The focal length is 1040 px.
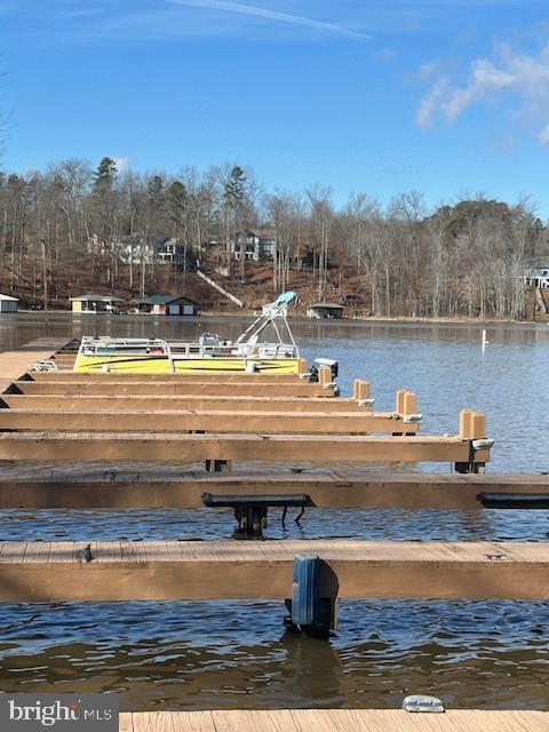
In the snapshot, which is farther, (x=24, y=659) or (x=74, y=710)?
(x=24, y=659)

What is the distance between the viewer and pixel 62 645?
7898 mm

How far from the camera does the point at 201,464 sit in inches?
626

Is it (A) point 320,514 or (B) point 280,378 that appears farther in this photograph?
(B) point 280,378

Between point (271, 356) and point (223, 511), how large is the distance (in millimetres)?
14851

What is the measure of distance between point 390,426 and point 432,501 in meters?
5.12

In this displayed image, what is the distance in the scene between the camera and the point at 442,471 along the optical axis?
16.4 metres

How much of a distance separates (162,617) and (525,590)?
3.05 metres

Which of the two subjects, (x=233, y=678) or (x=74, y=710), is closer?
(x=74, y=710)

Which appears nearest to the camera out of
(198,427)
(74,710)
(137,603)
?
(74,710)

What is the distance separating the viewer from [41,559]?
23.1 ft

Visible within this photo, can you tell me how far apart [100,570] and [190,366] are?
17.7 m

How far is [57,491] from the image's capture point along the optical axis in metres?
9.61

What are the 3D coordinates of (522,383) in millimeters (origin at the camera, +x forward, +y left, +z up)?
(34719, -8296, -594)

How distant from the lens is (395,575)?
7.25m

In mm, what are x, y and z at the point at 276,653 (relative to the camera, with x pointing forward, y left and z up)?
(7836, -13, -2175)

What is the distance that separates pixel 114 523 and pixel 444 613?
4.48 m

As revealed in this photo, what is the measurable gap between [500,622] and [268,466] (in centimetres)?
702

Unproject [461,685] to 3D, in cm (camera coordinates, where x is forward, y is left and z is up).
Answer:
(732, -132, -226)

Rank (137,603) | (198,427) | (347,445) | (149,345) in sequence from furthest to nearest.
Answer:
1. (149,345)
2. (198,427)
3. (347,445)
4. (137,603)

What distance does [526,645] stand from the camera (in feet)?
27.0

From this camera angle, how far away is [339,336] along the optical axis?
71438mm

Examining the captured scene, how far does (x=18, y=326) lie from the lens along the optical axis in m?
68.8
